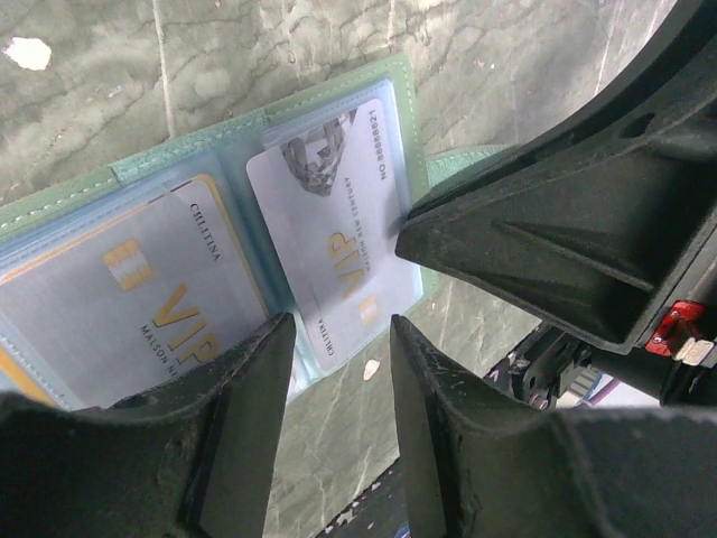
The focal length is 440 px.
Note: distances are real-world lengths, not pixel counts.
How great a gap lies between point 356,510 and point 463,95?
0.689 ft

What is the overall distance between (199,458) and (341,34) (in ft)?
0.41

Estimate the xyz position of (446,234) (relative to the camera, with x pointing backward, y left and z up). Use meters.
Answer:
(-0.148, -0.030, 0.012)

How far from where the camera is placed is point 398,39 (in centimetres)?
14.9

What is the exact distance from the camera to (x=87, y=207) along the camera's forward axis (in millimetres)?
109

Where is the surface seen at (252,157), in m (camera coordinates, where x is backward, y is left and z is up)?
(-0.131, 0.031, 0.034)

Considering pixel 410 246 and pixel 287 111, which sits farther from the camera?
pixel 410 246

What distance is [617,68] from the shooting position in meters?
0.25

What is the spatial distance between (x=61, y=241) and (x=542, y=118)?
0.689ft

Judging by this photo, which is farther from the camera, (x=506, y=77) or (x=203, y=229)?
(x=506, y=77)

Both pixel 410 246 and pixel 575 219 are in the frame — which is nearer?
pixel 575 219

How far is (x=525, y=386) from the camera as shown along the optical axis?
0.965 ft

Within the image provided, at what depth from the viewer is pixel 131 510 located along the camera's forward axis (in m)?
0.05

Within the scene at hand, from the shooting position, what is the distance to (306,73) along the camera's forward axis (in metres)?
0.13

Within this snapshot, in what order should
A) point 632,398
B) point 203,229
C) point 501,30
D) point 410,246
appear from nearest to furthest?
point 203,229 → point 410,246 → point 501,30 → point 632,398

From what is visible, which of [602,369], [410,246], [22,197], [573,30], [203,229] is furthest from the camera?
[602,369]

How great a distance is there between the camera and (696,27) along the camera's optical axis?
12.0 cm

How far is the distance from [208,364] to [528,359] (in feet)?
0.79

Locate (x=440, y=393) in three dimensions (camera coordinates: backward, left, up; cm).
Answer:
(-8.8, -1.7, -2.4)

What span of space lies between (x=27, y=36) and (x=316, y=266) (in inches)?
3.82

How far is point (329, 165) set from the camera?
5.77 inches

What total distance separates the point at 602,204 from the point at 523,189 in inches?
0.88

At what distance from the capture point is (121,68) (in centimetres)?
10.4
